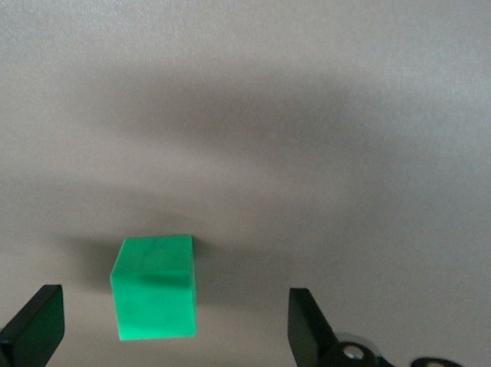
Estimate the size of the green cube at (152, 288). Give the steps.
Physical size ≈ 4.6 cm
Endpoints: (149, 237), (156, 338)
Size in the image = √((156 - 149)² + (338 - 237)²) = 101 px
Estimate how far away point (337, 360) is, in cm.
10.1
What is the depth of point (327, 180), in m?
0.179
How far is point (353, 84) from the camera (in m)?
0.167
